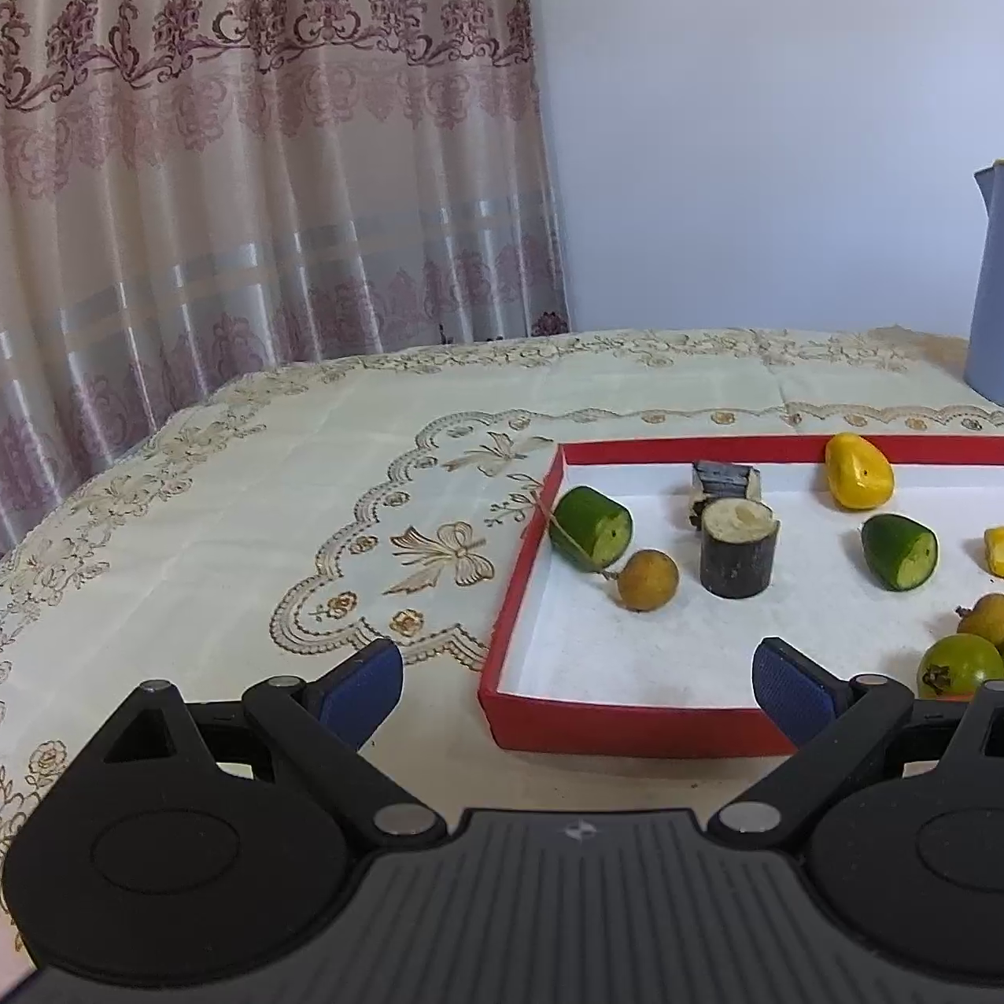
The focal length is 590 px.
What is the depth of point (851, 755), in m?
0.070
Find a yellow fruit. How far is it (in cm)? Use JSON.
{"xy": [861, 476], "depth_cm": 29.5}
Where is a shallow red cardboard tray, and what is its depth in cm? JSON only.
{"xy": [529, 725], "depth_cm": 19.1}
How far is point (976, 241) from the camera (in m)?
0.853
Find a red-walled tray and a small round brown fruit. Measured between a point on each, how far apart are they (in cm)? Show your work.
Red-walled tray: at (581, 675), depth ≈ 23.3 cm
Small round brown fruit: at (651, 576), depth ≈ 24.9 cm
Gap across the image ≈ 4.9 cm
Depth gap = 24.9 − 23.3 = 1.6 cm
Total distance = √(gap across the image² + depth gap²) = √(4.9² + 1.6²) = 5.2 cm
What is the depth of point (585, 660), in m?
0.239
